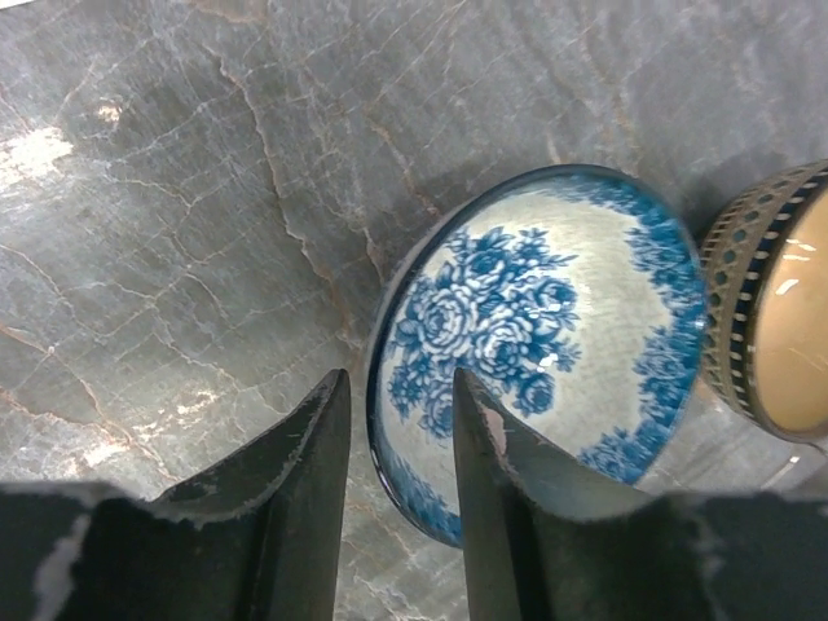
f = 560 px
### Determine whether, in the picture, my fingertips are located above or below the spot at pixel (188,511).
Above.

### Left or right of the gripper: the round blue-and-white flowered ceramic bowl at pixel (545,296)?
Right.

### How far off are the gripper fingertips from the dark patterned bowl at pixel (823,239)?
204 mm.

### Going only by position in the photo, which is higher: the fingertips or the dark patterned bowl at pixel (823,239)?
The dark patterned bowl at pixel (823,239).

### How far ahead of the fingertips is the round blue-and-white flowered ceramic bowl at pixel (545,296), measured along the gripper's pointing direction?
55 mm.

